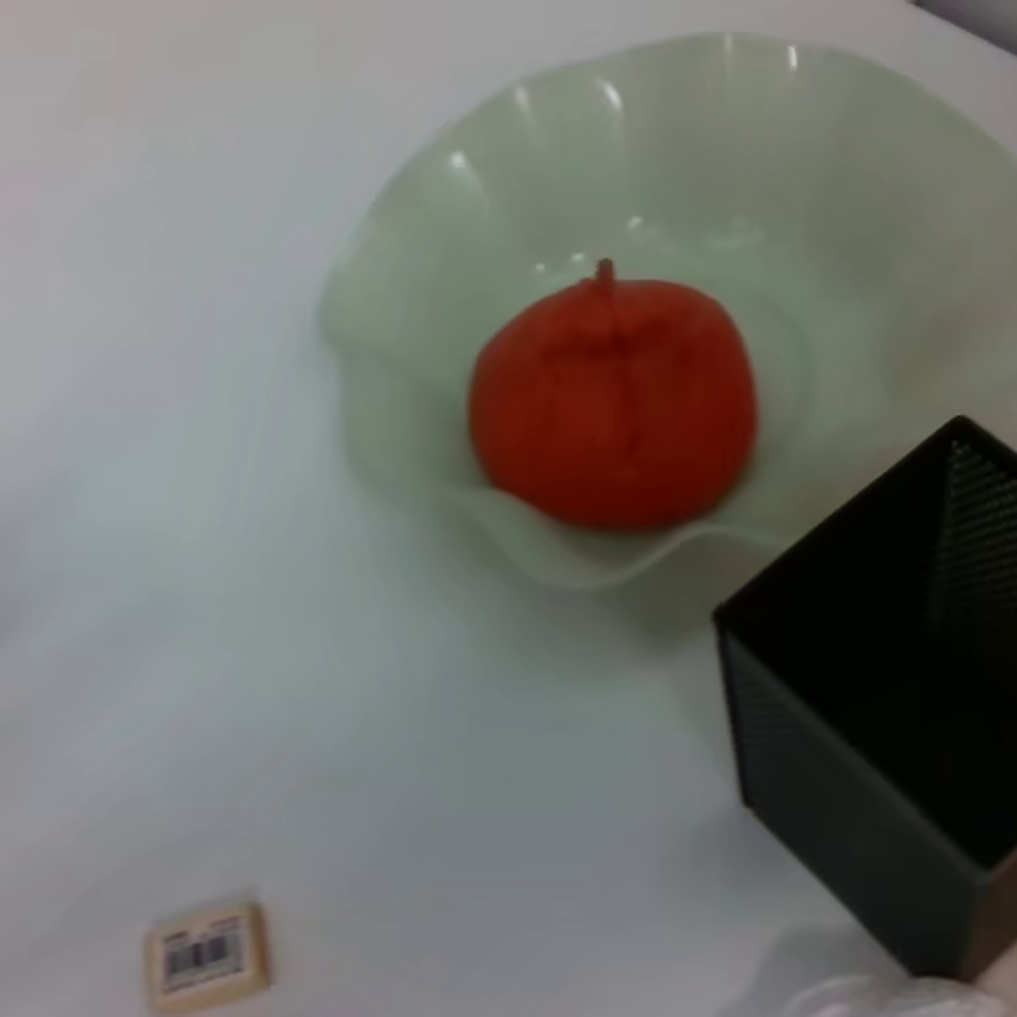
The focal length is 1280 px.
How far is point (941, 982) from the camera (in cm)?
30.5
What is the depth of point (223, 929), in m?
0.36
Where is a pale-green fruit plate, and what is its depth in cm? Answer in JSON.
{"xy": [876, 191], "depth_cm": 41.9}
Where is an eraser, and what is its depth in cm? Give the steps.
Location: (208, 956)
Edge pixels: (147, 970), (268, 942)
Size in the image = sqrt((268 - 147)^2 + (970 - 942)^2) = 124 px
Real size: about 3.4 cm
Distance from the camera = focal length * real size / size in the image = 1280 * 3.4 / 124 = 35.1 cm
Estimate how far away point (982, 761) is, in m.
0.34
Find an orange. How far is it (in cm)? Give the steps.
Location: (615, 405)
Edge pixels: (480, 356), (754, 447)
Size in the image = sqrt((754 - 480)^2 + (447 - 356)^2) = 289 px
Real size: about 8.8 cm
Distance from the camera = focal length * real size / size in the image = 1280 * 8.8 / 289 = 39.0 cm
